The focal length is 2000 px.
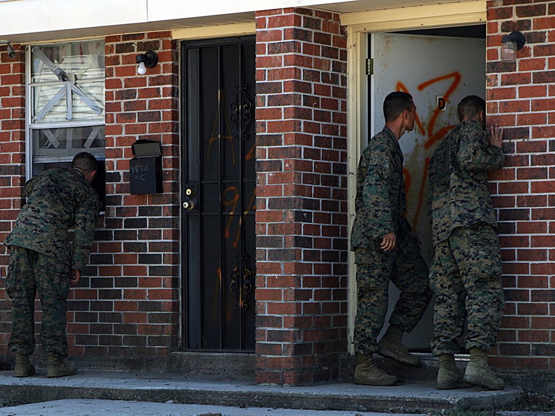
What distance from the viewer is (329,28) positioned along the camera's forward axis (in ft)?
52.0

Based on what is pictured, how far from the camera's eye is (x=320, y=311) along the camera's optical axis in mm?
15486

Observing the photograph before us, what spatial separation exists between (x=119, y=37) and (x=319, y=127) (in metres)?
2.80

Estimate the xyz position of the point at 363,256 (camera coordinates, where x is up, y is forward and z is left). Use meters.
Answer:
(-0.37, 15.04, -0.65)

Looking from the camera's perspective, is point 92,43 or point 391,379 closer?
point 391,379

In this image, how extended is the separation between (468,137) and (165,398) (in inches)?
118

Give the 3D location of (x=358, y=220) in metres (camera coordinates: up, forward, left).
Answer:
(-0.09, 15.15, -0.61)

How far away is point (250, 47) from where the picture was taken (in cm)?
1680

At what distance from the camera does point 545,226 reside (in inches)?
560

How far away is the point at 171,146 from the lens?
17.1 m

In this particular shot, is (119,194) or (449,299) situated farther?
(119,194)

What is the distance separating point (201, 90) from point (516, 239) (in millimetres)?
3844

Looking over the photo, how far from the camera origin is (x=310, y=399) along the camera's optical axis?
46.3 ft

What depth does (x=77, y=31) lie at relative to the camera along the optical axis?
17381 millimetres

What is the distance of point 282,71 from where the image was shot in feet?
50.2

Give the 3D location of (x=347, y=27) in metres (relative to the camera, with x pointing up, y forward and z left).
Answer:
(1.46, 16.19, -0.57)

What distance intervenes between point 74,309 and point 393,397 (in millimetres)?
4960

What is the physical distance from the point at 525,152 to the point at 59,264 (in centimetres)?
437

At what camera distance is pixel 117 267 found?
17.4 meters

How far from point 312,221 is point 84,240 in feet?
7.44

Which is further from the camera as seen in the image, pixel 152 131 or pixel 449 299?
pixel 152 131
